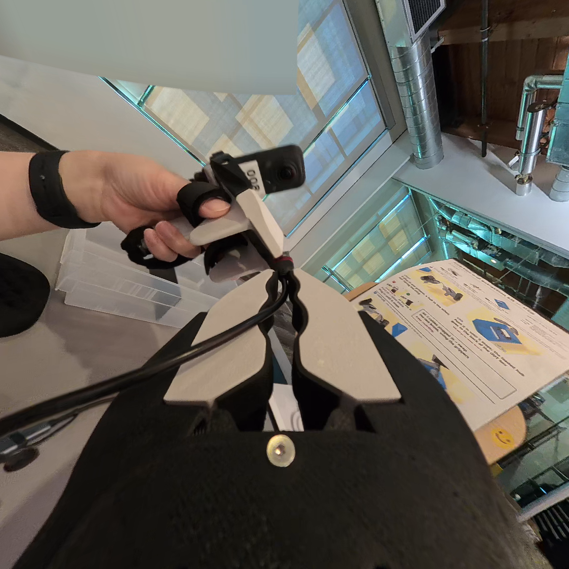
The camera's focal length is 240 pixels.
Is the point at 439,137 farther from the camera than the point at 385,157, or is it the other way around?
the point at 385,157

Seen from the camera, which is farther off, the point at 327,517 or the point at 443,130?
the point at 443,130

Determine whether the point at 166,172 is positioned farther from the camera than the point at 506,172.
no

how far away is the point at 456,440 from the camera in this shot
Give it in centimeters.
approximately 6 cm

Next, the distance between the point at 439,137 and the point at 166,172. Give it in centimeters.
approximately 359 cm

